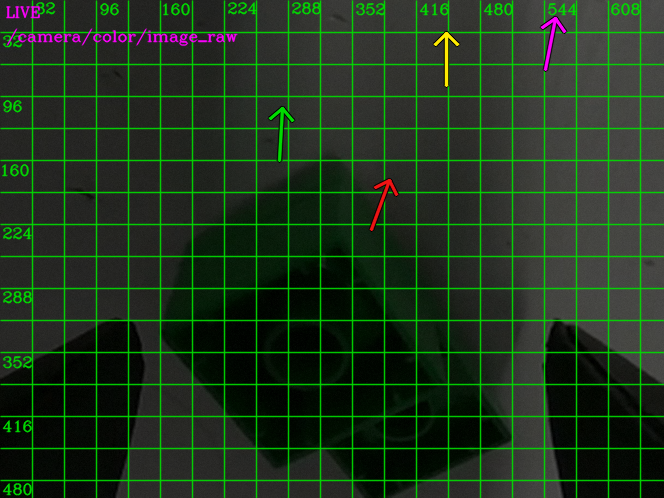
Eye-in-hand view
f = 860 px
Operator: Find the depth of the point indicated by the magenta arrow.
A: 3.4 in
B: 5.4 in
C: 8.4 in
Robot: B
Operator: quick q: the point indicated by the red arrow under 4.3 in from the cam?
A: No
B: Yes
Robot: A
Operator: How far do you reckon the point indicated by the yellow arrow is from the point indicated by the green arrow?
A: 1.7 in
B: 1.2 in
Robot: B
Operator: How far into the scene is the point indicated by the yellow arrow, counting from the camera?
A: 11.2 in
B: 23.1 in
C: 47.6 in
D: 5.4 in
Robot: D
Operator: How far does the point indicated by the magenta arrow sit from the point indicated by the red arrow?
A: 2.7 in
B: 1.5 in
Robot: B
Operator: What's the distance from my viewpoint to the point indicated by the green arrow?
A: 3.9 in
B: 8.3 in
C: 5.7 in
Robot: C
